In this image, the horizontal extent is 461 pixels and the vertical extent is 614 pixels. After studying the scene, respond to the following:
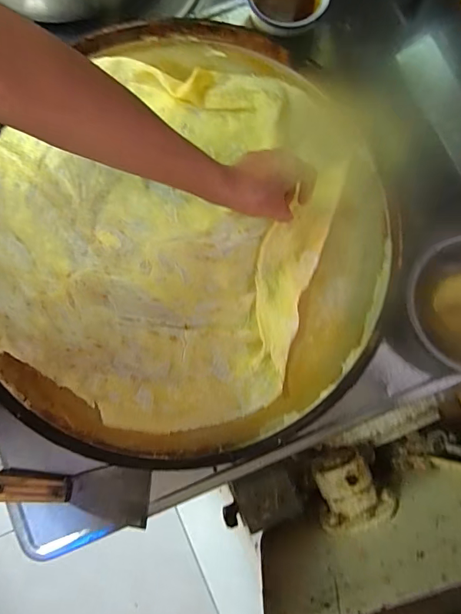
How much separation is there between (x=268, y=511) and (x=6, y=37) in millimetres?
650

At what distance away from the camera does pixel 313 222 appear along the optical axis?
1.607 ft

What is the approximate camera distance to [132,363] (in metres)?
0.464

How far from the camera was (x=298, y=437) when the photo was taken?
0.495 metres

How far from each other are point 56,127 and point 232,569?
1245 mm

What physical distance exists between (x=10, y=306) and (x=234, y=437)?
300mm

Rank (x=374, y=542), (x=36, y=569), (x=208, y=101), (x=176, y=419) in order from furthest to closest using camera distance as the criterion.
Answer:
1. (x=36, y=569)
2. (x=374, y=542)
3. (x=208, y=101)
4. (x=176, y=419)

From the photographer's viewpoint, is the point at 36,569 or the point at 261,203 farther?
the point at 36,569

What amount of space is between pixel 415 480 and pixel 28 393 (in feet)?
1.970

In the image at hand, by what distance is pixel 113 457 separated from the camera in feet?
1.428

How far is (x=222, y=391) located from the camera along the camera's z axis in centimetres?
47.1

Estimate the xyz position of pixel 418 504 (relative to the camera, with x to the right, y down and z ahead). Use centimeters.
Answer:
(26.7, 28.2, 61.6)

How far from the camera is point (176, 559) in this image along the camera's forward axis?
48.47 inches

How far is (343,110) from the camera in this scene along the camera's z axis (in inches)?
20.38

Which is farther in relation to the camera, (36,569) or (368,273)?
(36,569)

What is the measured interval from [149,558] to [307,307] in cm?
112.2

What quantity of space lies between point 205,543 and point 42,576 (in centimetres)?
50.7

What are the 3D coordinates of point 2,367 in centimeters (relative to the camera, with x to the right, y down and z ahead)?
(-25.9, 6.8, 45.4)

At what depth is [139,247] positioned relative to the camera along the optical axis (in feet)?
1.593

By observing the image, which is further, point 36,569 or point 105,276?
point 36,569

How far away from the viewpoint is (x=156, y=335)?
1.533 feet

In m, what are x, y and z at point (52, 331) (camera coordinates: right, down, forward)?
(-0.204, 0.028, 0.462)

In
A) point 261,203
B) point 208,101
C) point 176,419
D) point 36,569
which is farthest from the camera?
point 36,569
